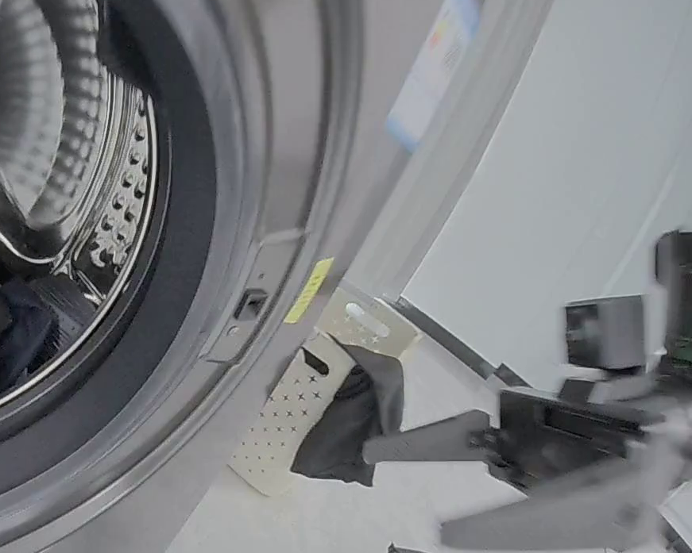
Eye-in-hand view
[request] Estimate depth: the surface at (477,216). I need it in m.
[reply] roughly 2.411 metres
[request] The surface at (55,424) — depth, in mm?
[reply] roughly 210 millimetres
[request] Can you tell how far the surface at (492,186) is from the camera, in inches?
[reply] roughly 93.3 inches
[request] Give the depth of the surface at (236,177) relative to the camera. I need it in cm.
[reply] roughly 19.0 centimetres
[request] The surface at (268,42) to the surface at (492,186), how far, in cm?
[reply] roughly 238.6 centimetres
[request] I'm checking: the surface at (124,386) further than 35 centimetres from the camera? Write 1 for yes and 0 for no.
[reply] 0
